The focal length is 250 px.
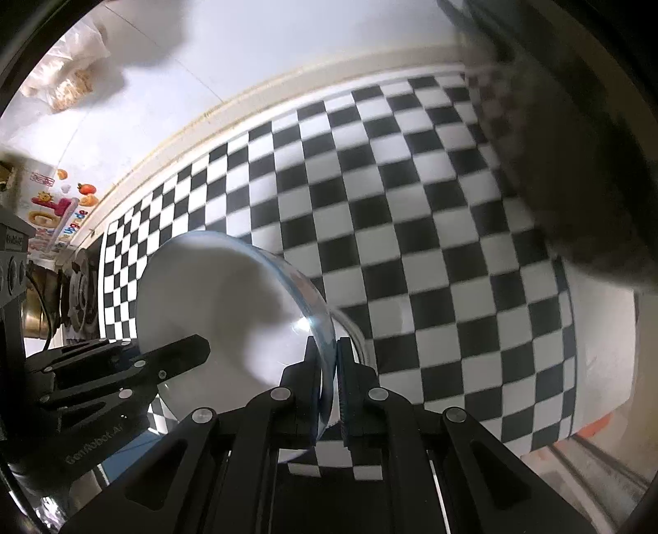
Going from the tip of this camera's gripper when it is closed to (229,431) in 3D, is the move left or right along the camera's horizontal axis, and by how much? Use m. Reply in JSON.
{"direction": "left", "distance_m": 0.031}

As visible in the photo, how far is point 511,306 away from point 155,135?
621 millimetres

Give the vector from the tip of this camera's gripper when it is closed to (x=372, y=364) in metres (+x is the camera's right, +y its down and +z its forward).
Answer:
(0.045, 0.054, 0.126)

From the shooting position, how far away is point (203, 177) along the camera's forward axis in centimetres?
37.1

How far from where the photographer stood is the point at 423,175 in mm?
257

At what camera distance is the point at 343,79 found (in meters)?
0.303

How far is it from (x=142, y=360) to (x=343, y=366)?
11.6 cm

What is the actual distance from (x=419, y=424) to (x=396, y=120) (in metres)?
0.330

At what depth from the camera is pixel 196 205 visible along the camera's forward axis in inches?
14.49

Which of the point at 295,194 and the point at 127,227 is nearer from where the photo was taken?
the point at 295,194

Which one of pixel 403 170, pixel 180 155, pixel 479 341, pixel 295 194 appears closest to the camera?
pixel 479 341

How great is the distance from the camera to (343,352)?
0.105m

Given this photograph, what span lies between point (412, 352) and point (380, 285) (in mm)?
77

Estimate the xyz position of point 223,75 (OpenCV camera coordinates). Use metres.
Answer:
(-0.160, -0.307, 0.268)

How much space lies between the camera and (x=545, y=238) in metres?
0.202

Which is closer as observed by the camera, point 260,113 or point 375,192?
point 375,192

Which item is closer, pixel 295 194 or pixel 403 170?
pixel 403 170

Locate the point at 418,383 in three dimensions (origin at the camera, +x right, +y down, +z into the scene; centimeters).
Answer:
(9.4, 11.0, 23.7)

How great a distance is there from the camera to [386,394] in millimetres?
75

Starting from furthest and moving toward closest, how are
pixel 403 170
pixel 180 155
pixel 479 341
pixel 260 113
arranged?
pixel 180 155 > pixel 260 113 > pixel 403 170 > pixel 479 341

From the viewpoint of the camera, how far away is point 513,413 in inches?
7.68

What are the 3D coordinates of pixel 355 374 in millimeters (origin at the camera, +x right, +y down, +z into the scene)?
(10, 36, 90)

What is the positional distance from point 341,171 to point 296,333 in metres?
0.217

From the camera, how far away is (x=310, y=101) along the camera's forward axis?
32.0 cm

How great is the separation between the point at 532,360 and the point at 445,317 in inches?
4.68

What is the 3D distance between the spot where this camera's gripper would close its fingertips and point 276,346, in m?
0.042

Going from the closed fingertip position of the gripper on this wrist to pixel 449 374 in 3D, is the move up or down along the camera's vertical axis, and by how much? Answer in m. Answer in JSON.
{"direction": "down", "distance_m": 0.063}
